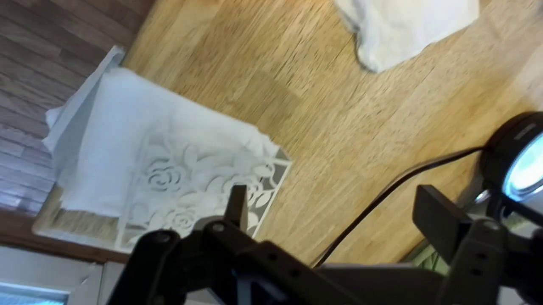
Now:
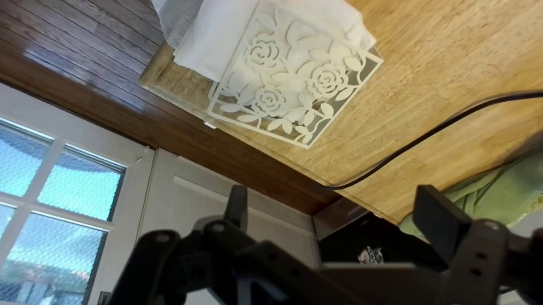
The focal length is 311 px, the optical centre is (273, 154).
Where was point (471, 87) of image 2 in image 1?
[389, 163]
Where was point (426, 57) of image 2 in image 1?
[337, 147]
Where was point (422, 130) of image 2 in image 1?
[358, 211]
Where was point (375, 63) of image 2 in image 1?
[284, 167]
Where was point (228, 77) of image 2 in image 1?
[131, 210]
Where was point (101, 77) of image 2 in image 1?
[32, 199]
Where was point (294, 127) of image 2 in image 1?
hidden
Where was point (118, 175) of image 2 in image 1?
[60, 304]
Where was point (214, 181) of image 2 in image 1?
hidden
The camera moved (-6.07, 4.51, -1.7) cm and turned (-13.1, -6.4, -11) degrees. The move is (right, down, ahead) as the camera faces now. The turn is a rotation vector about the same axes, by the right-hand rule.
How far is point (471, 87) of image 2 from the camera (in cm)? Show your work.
In image 1: (389, 163)
Lens distortion: small
Without the rotation = (389, 163) rotated by (13.1, 6.4, 11) degrees = (435, 117)
Parallax in x = 435 - 471 = -36 px
Pixels from centre = 435 - 273 = 162 px
Depth = (focal length · move right - pixels from centre · move ahead) / parallax = (311 · (-6.07) - 162 · (-1.7)) / (-36) = (-1887.77 - (-275.4)) / (-36) = -1612.37 / (-36) = 44.8 cm
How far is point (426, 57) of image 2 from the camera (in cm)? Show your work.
In image 1: (337, 147)
Lens distortion: small
Without the rotation = (337, 147) rotated by (13.1, 6.4, 11) degrees = (384, 90)
Parallax in x = 384 - 426 = -42 px
Pixels from centre = 384 - 273 = 111 px
Depth = (focal length · move right - pixels from centre · move ahead) / parallax = (311 · (-6.07) - 111 · (-1.7)) / (-42) = (-1887.77 - (-188.7)) / (-42) = -1699.07 / (-42) = 40.5 cm
